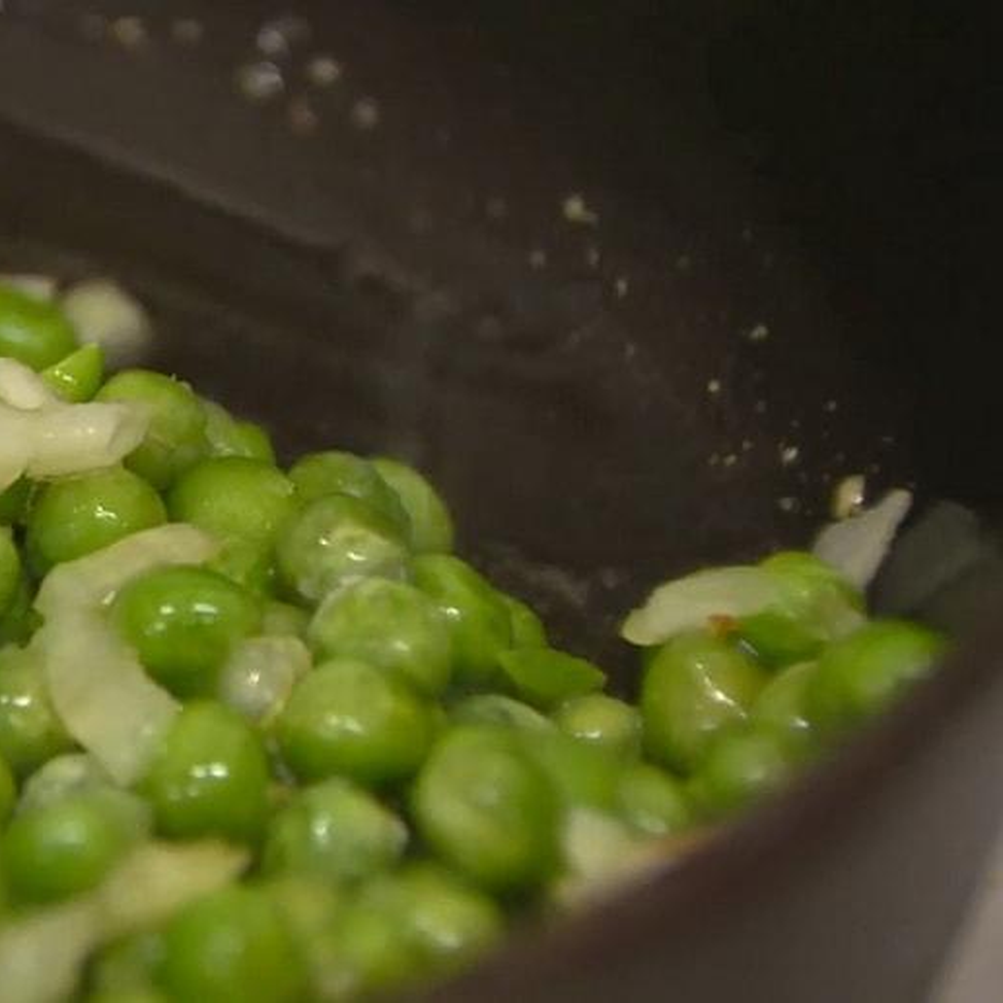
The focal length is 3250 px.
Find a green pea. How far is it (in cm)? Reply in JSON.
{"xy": [488, 809], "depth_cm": 16.3}
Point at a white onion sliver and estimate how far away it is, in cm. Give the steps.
Location: (119, 568)
Opposite edges: (35, 603), (207, 533)
Size in the image = sqrt((207 - 35)^2 + (603 - 533)^2) = 186 px
True size: about 1.1 cm
Distance = focal length * true size / size in the image = 3250 * 1.1 / 186 = 19.2 cm
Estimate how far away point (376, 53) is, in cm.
20.5
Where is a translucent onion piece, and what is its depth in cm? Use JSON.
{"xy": [700, 603], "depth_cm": 18.5}
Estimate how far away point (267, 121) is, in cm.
20.8
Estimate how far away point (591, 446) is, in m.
0.199
